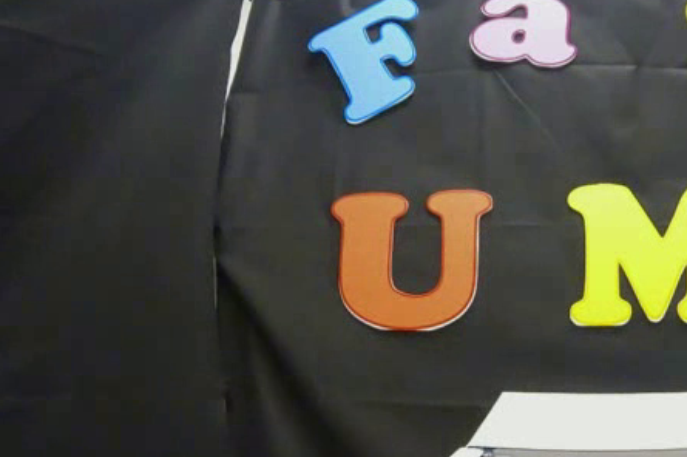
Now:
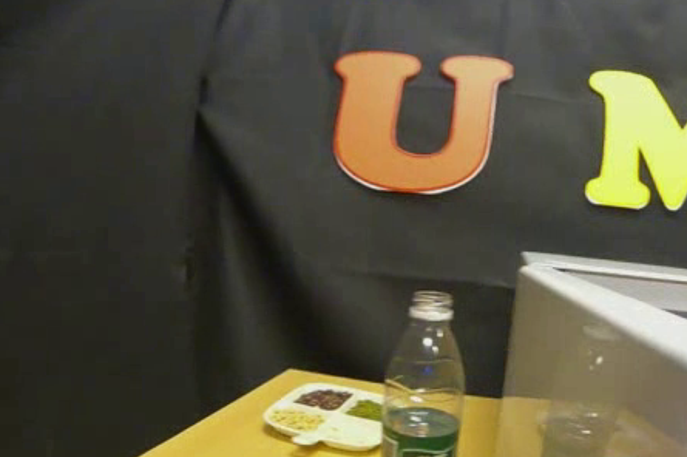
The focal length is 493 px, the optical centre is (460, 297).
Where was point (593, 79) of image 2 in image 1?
[571, 197]
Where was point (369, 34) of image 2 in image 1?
[358, 173]
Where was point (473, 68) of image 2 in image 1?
[455, 203]
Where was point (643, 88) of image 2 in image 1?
[620, 199]
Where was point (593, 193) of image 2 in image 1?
[577, 316]
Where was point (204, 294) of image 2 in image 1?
[243, 420]
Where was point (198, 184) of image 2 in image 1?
[225, 327]
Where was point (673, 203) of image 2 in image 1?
[656, 314]
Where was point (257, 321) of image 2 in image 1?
[292, 443]
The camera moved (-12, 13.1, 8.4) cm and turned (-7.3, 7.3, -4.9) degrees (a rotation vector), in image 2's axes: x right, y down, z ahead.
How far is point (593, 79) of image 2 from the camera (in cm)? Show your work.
Match in image 1: (571, 197)
Lens distortion: too large to triangulate
Estimated depth ≈ 77.5 cm
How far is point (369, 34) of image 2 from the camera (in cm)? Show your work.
Match in image 1: (358, 173)
Lens distortion: too large to triangulate
Estimated depth ≈ 77.1 cm
